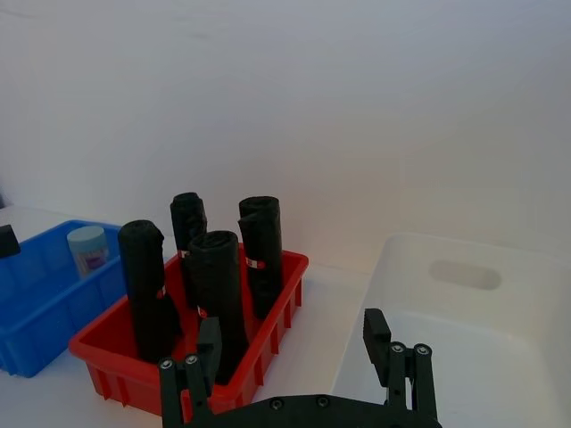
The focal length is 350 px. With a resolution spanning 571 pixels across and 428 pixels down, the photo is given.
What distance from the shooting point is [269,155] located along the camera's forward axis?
0.547 m

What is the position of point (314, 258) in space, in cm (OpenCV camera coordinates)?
(5.1, 7.4, 59.3)

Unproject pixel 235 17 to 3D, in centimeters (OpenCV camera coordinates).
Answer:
(-6.8, -27.4, 48.5)

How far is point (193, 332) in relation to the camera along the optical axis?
17.65 inches

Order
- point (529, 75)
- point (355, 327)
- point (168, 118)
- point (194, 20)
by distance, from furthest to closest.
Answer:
point (168, 118)
point (194, 20)
point (529, 75)
point (355, 327)

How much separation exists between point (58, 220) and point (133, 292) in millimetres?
510

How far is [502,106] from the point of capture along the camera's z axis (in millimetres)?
413

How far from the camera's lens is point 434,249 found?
1.417 feet

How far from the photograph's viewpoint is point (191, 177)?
2.020ft

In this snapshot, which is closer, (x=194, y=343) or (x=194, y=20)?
(x=194, y=343)

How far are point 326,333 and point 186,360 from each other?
0.329 meters

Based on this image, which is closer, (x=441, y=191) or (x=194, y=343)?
(x=194, y=343)

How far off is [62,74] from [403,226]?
642 millimetres

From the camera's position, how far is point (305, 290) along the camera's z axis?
527mm

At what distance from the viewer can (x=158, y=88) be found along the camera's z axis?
1.871ft

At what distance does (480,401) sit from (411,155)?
295 millimetres

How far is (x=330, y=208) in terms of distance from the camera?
0.546 m

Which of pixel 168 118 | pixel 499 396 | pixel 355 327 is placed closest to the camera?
pixel 355 327

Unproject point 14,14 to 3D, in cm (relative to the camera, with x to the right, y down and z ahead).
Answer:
(-46.8, -34.7, 60.7)

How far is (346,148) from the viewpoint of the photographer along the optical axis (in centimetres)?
50.0

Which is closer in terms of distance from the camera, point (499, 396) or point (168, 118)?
point (499, 396)

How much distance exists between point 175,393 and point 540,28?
481 millimetres

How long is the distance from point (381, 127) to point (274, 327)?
294 mm
